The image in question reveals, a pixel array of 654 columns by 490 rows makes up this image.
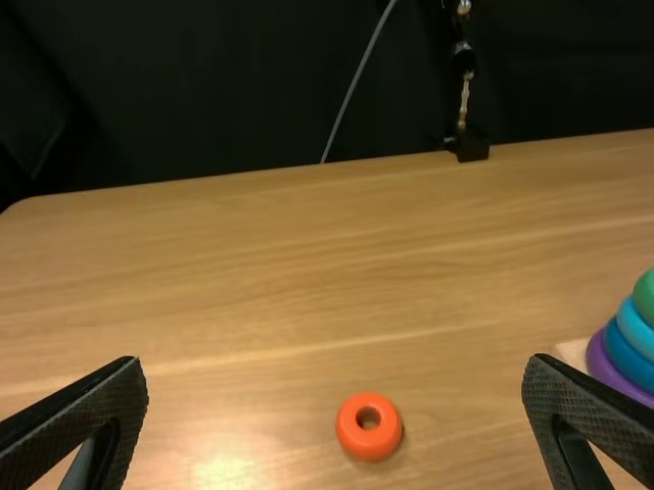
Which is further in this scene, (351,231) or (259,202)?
(259,202)

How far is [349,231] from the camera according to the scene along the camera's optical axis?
0.47m

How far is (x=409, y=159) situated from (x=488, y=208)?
169 millimetres

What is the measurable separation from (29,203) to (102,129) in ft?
0.50

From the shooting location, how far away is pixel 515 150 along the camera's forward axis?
24.26 inches

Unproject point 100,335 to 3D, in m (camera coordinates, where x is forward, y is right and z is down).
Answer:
(0.360, -0.209, 0.084)

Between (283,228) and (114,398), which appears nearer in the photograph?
(114,398)

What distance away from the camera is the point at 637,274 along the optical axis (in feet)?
1.25

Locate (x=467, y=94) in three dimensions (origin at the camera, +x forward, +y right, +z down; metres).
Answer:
(0.583, 0.201, -0.218)

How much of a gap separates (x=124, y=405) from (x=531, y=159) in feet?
2.08

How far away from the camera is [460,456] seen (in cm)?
25.5

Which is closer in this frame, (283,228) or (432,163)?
(283,228)

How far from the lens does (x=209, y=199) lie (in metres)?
0.55

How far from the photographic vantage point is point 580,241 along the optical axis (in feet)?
1.40

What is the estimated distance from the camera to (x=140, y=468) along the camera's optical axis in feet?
0.86

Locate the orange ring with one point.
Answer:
(369,427)

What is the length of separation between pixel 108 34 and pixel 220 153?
8.88 inches

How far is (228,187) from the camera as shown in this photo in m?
0.57
